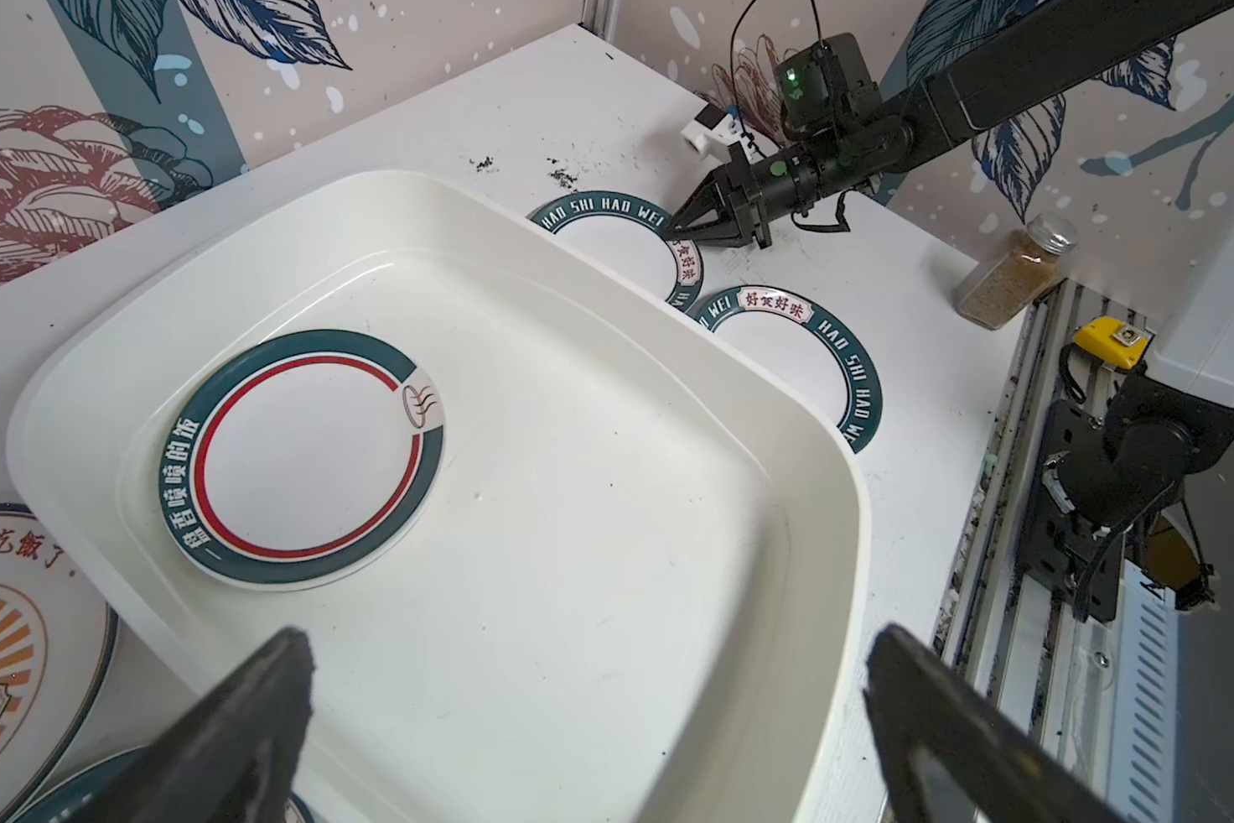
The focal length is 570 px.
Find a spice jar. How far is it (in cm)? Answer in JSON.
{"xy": [1015, 282], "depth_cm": 56.8}
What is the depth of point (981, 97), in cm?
41.9
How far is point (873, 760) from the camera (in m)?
0.36
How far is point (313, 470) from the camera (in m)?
0.40
